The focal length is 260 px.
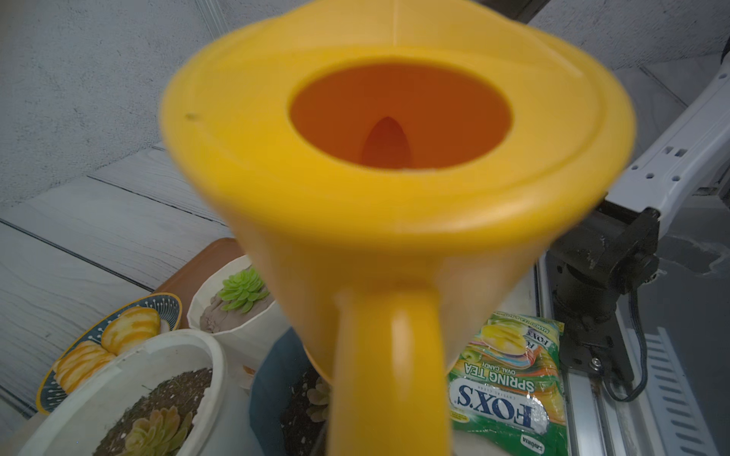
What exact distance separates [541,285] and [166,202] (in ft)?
2.452

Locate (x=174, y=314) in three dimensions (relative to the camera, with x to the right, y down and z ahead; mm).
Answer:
(-345, 117, 440)

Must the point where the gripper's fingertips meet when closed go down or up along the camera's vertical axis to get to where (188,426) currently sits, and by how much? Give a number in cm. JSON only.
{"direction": "down", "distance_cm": 10.2}

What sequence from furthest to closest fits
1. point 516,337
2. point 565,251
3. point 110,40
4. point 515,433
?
1. point 110,40
2. point 516,337
3. point 565,251
4. point 515,433

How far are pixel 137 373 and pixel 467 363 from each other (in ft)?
1.182

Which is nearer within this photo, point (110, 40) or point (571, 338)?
point (571, 338)

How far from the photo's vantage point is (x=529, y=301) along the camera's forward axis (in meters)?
0.379

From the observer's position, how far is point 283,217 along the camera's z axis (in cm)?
3.8

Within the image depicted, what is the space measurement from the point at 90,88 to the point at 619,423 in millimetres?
899

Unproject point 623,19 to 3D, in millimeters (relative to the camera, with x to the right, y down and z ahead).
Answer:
(505, -426, 519)

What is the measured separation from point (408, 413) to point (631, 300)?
0.403 m

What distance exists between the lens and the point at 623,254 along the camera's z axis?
0.795 feet

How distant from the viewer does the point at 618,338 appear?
31.0 centimetres

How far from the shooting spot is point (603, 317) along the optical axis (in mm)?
321

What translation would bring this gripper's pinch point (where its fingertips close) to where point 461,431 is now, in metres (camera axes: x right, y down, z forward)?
(0.095, 0.144, 0.185)

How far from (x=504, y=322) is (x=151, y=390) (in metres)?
0.415

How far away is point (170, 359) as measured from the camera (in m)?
0.269

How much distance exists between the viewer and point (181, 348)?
0.869ft

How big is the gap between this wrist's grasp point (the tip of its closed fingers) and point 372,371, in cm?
6.4

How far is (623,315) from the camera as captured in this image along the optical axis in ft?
1.102

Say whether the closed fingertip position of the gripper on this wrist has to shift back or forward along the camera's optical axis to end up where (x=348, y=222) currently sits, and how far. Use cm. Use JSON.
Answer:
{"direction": "back", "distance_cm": 5.9}

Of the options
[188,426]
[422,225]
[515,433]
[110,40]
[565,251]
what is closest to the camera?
[422,225]

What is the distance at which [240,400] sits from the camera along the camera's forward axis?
0.831 feet

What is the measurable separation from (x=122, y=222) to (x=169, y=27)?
0.410 metres

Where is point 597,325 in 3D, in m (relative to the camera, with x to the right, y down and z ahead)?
(0.283, 0.099, 0.322)

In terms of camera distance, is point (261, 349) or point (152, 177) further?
point (152, 177)

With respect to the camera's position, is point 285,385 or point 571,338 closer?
point 285,385
